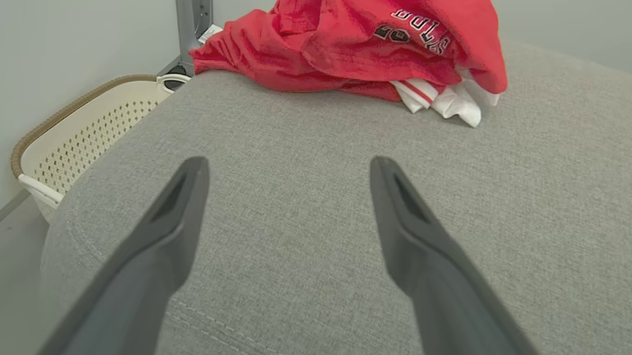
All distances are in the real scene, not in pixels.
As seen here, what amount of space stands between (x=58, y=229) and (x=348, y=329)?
0.209m

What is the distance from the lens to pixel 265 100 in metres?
0.344

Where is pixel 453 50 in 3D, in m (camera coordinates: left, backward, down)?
(-0.106, -0.315, -0.098)

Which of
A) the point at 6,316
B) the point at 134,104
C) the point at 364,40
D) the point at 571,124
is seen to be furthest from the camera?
the point at 134,104

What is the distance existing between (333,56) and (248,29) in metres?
0.086

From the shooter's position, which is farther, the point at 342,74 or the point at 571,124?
the point at 571,124

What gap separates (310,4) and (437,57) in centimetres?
11.5

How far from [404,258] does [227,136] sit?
24.6 centimetres

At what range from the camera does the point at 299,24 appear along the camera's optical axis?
1.110 feet

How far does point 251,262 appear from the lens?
0.804 feet

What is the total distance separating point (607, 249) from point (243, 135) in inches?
10.20

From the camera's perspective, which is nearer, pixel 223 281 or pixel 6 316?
pixel 223 281

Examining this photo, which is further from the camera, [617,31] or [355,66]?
[617,31]

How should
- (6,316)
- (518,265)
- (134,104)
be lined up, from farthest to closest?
(134,104) > (6,316) > (518,265)

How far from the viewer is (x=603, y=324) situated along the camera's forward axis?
245 mm

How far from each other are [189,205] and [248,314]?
163 millimetres

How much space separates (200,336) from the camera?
232mm

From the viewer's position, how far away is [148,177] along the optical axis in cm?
27.7

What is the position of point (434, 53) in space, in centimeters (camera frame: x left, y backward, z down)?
(-9.4, -32.6, -10.0)

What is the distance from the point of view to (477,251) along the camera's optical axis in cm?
26.3

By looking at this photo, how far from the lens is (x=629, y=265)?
0.270 metres

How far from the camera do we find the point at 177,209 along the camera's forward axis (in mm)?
85

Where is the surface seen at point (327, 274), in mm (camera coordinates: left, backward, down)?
(-6, -246, 57)
